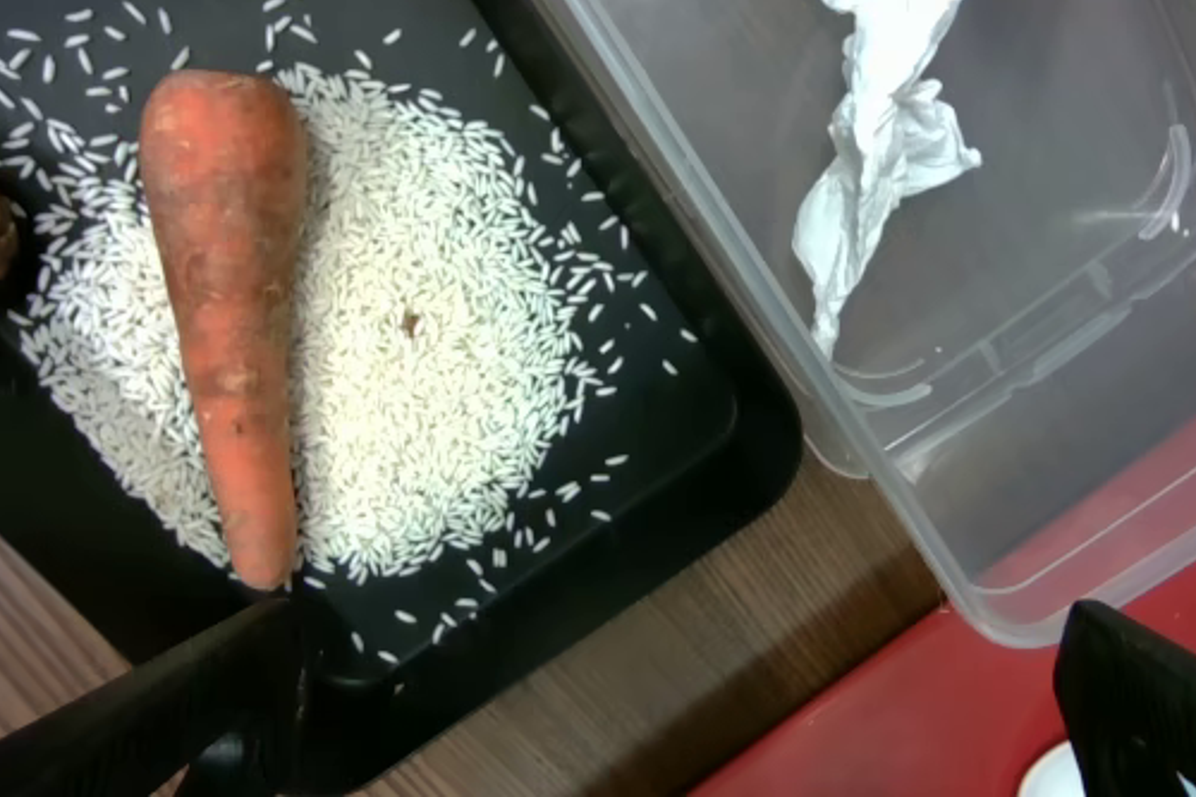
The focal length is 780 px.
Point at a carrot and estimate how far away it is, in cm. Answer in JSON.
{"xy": [235, 295], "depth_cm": 19.8}
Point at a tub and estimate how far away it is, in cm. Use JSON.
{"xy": [1070, 367], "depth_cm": 27.2}
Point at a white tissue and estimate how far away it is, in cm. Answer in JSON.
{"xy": [893, 101], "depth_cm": 20.1}
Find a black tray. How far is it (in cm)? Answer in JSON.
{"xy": [711, 453], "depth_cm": 25.8}
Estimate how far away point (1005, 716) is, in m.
0.298
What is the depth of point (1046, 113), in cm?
25.2
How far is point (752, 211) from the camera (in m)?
0.244
